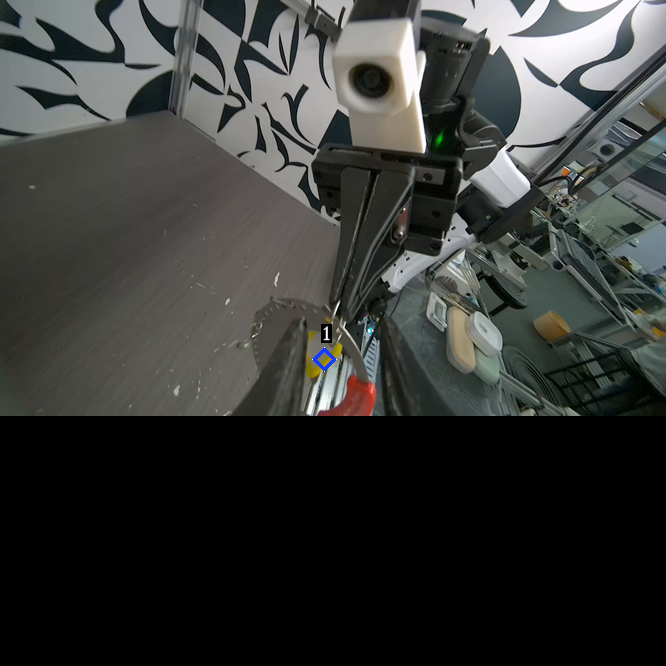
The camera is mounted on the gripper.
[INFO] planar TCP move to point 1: left by 0.8 cm, then down by 3.8 cm
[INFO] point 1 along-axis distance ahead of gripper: 1.3 cm
